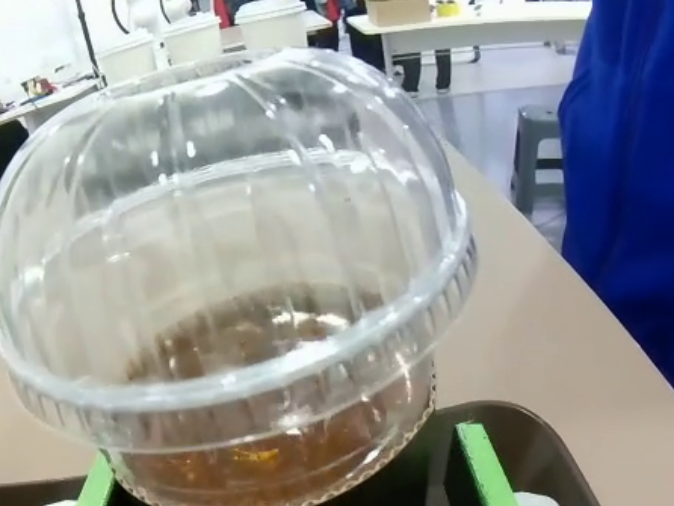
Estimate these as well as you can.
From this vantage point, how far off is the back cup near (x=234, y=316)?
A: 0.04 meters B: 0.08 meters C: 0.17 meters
B
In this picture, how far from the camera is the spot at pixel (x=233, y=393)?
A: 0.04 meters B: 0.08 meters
B
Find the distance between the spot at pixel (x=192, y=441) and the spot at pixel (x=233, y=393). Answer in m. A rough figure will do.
0.01 meters
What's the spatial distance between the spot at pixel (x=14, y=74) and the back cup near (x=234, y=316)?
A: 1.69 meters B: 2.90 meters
B
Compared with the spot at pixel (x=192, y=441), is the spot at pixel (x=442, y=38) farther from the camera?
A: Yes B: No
A
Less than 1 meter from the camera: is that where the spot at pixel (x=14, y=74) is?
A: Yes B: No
B
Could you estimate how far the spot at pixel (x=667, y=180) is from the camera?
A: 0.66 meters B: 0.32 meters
B
